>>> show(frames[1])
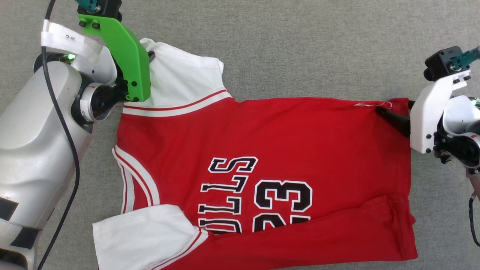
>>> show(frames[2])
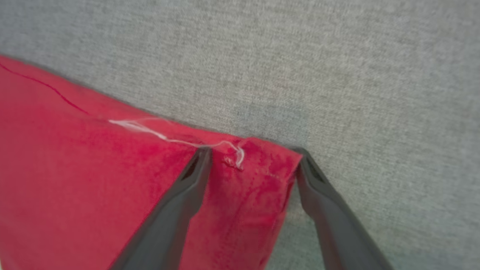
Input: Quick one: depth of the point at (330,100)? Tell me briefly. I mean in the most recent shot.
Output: It's 9.1 centimeters away.
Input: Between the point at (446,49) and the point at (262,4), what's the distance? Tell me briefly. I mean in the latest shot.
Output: That's roughly 7.9 centimeters.
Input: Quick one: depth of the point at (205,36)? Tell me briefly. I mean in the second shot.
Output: 9.5 centimeters, roughly.
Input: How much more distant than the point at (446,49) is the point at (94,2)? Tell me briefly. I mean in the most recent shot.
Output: About 2.1 centimeters further away.
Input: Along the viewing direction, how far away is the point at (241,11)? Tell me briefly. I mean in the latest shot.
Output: Maybe 9.2 centimeters.
